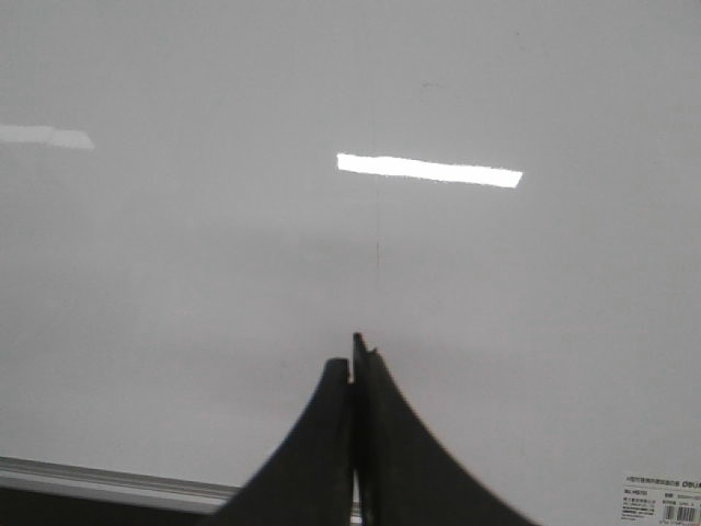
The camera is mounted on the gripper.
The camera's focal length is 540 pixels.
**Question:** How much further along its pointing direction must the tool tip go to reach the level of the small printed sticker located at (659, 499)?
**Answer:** 15 cm.

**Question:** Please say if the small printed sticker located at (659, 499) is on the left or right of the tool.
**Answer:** Right.

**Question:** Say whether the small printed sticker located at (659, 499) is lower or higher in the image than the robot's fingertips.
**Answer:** Lower.

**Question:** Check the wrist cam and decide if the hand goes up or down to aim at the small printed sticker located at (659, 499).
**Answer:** Down.

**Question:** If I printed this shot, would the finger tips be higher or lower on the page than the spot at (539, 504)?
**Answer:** Higher.

